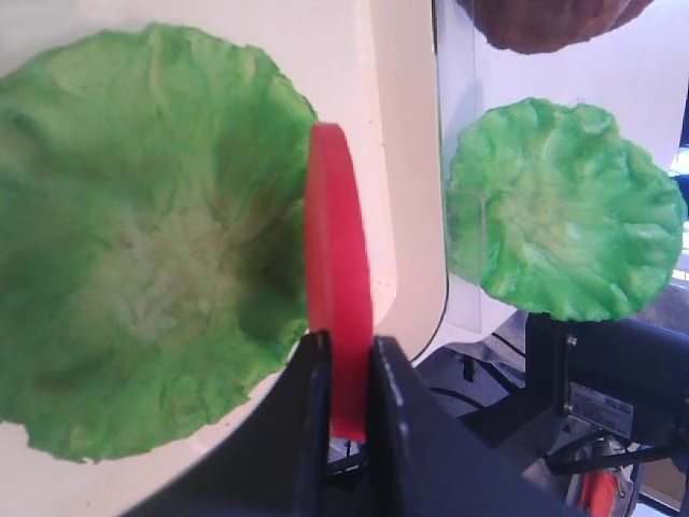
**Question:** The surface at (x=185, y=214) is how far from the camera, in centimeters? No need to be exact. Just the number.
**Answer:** 15

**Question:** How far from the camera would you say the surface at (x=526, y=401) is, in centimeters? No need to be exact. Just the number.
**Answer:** 48

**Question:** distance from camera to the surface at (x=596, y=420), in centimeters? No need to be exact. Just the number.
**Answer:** 47

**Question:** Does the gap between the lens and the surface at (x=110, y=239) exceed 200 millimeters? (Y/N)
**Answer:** N.

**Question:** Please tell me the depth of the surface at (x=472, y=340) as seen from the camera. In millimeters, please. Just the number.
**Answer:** 354

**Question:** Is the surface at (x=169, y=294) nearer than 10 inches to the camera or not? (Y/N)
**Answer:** Y.

